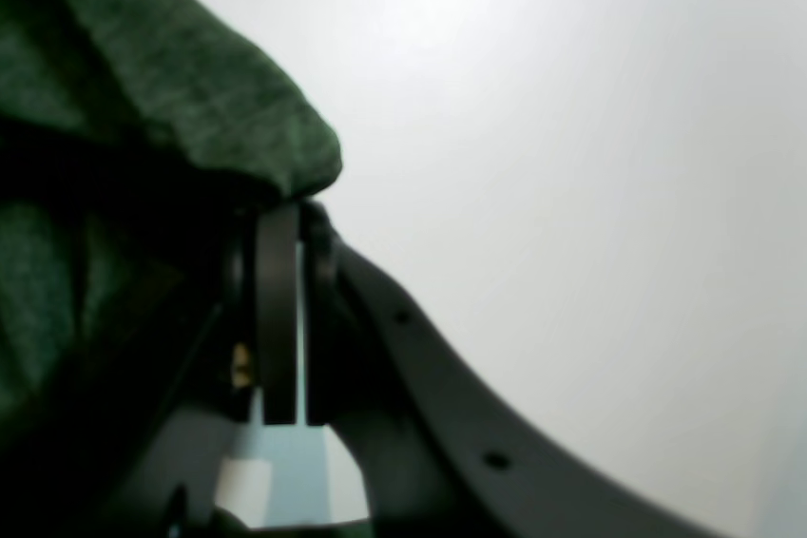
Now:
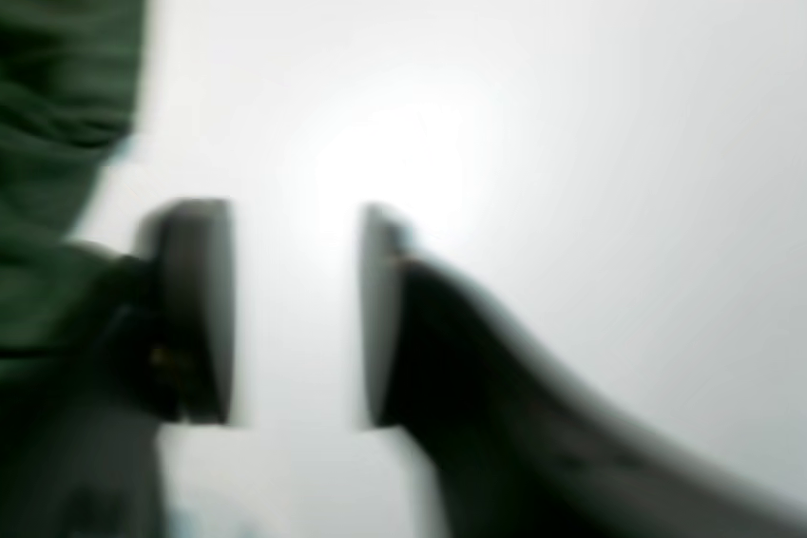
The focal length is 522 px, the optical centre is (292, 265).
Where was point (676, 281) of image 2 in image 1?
out of view
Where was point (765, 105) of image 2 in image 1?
out of view
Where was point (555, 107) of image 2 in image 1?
out of view
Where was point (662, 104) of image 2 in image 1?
out of view
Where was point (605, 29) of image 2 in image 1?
out of view
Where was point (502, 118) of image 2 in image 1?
out of view
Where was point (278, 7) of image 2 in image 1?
out of view
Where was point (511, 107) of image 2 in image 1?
out of view
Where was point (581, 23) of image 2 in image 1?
out of view
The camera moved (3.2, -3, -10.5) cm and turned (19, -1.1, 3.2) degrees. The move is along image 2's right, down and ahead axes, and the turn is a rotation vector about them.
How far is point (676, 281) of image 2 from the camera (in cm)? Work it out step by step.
Match in image 1: out of view, so can't triangulate
Depth: about 31.1 cm
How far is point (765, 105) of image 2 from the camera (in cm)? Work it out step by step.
Match in image 1: out of view, so can't triangulate
Depth: about 36.3 cm
